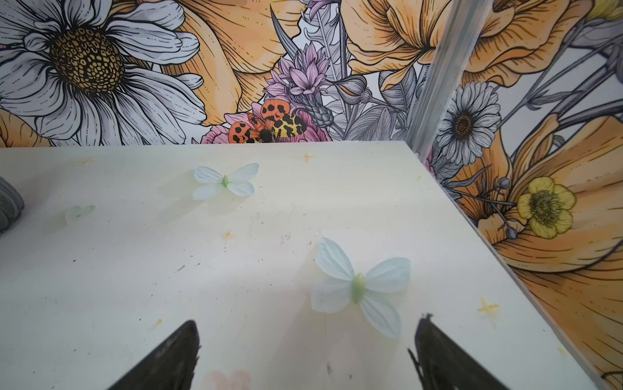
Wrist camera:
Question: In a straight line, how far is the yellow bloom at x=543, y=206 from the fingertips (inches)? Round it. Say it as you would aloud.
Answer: Thirteen inches.

